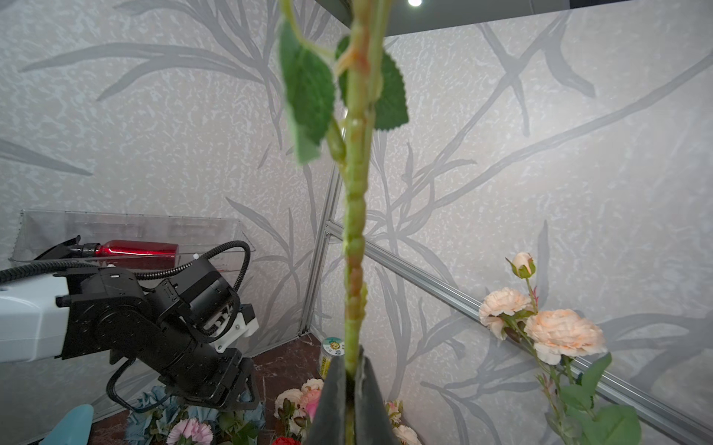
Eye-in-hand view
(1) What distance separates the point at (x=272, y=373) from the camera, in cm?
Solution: 72.7
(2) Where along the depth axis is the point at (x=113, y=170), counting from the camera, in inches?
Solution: 18.4
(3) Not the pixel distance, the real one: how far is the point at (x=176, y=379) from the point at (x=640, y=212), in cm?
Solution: 72.4
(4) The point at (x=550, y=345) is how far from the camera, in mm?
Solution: 312
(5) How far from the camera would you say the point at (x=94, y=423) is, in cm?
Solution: 51.0
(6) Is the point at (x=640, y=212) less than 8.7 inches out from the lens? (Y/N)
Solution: N.
